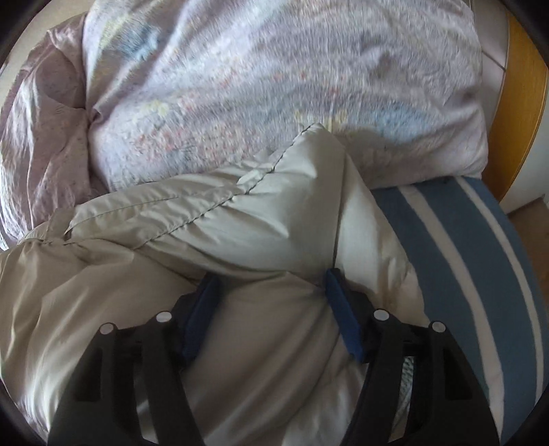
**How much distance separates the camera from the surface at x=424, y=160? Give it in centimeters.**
Close to 17.9 centimeters.

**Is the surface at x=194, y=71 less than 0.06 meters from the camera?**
nope

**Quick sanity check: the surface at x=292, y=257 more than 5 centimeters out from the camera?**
yep

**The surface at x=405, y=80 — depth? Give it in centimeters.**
Maybe 12.2 centimeters.

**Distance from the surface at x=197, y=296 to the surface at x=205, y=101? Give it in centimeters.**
I'd say 13.7 centimeters.

